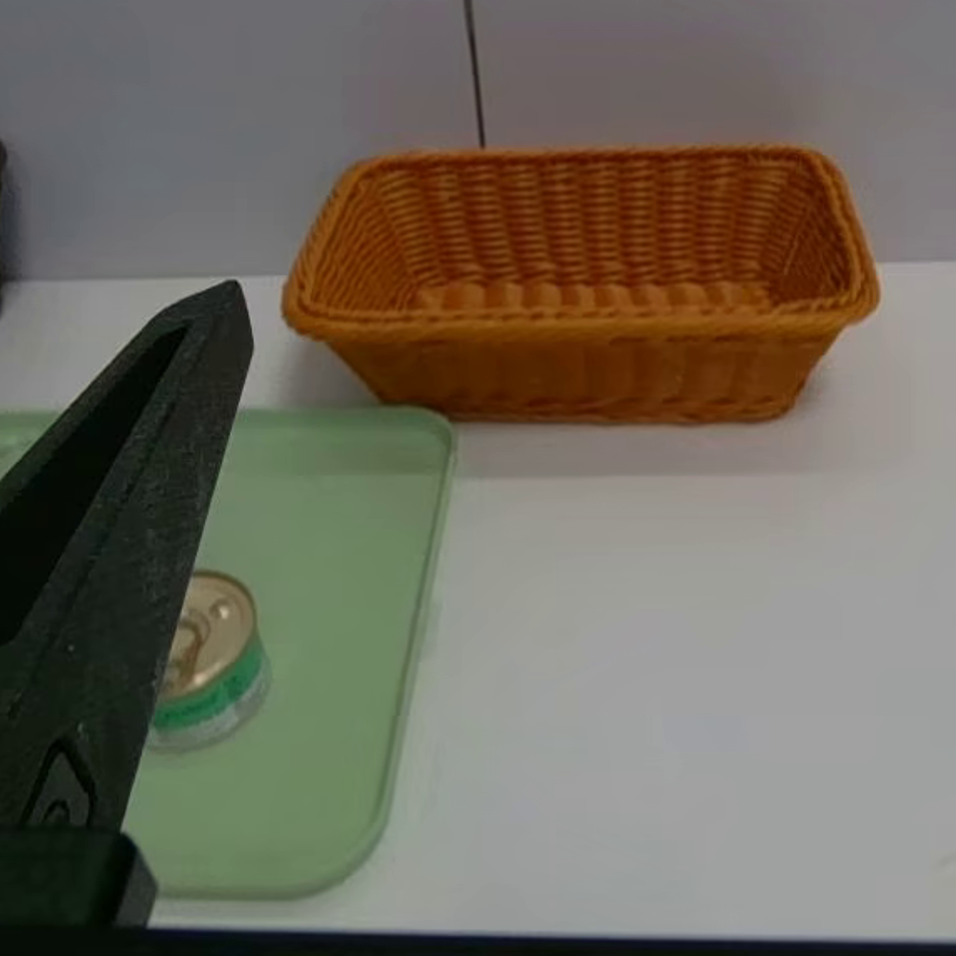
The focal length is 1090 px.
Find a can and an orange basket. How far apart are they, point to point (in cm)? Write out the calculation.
Can: pixel (211, 694), depth ≈ 41.1 cm
Orange basket: pixel (574, 286), depth ≈ 68.3 cm
Offset in the image plane ≈ 22.4 cm
Depth offset = 68.3 − 41.1 = 27.2 cm
Total distance = √(offset in the image plane² + depth offset²) = √(22.4² + 27.2²) = 35.2 cm
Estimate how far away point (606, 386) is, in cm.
55.6
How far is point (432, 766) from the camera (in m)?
0.42
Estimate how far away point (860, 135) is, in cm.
65.9
